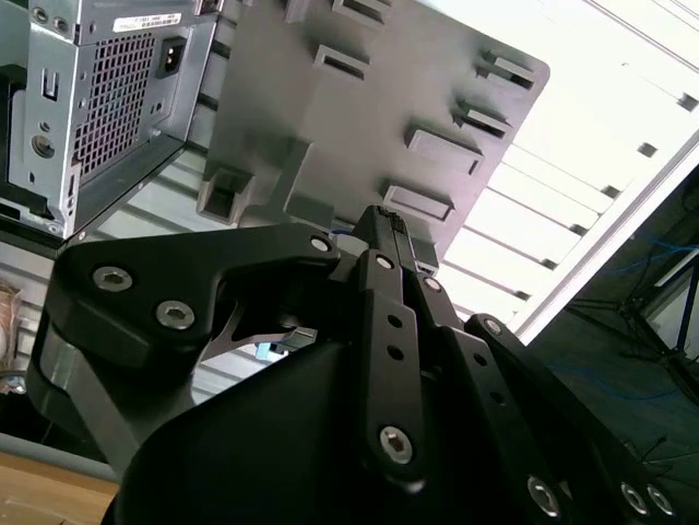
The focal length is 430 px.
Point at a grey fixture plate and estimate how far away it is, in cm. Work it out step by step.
Location: (416, 65)
Edges: (229, 72), (505, 150)
Span in the image = √((505 - 229)² + (150 - 72)²) = 287 px
Actual span ≈ 21.5 cm
Distance from the camera = focal length × actual span / span in the image = 430 × 21.5 / 287 = 32.2 cm
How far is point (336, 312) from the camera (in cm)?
11.3
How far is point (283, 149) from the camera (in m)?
0.340
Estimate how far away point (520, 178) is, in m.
0.352
